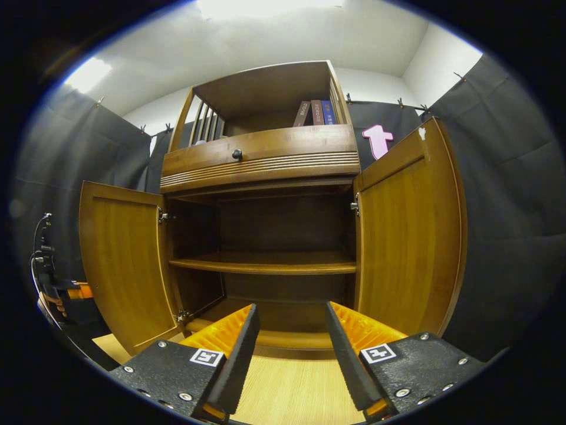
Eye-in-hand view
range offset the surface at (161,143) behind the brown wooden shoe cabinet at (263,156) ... 67 cm
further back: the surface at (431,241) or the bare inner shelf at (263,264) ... the bare inner shelf at (263,264)
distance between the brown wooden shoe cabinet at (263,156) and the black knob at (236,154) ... 7 cm
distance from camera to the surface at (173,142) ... 54 cm
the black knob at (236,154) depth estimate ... 45 cm
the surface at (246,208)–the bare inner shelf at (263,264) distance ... 44 cm
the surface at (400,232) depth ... 22 cm
